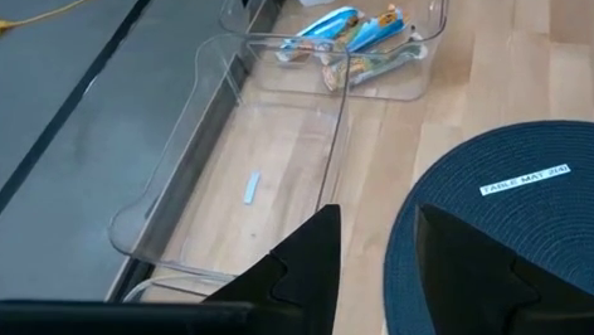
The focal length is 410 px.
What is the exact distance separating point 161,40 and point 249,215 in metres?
1.812

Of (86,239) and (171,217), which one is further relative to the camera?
(86,239)

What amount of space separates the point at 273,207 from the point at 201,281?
4.14 inches

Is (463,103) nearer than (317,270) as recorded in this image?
No

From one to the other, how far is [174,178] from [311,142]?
0.162 m

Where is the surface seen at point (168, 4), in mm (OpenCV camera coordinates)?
(-678, -861, 2170)

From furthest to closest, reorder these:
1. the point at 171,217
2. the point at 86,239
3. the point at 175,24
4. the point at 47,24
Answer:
1. the point at 47,24
2. the point at 175,24
3. the point at 86,239
4. the point at 171,217

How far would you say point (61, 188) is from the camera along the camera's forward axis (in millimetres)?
1677

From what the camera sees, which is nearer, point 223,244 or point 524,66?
point 223,244

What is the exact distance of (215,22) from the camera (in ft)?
6.628

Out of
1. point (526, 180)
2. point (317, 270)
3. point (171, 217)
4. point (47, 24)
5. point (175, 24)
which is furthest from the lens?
point (47, 24)

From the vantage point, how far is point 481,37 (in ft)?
1.728

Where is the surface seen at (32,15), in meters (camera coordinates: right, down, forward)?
(-1.472, -0.847, 2.341)

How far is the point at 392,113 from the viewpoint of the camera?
49.0 centimetres

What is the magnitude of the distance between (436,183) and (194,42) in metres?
1.780

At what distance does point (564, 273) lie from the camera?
362mm

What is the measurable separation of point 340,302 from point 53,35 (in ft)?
7.850

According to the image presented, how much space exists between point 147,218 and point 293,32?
327mm

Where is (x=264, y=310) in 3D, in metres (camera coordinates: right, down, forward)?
(-0.003, 0.015, 0.045)

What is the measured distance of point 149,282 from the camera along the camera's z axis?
43.3 cm

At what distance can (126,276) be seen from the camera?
17.13 inches

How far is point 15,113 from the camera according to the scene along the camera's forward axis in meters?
1.950

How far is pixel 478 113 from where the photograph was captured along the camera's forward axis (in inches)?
18.37
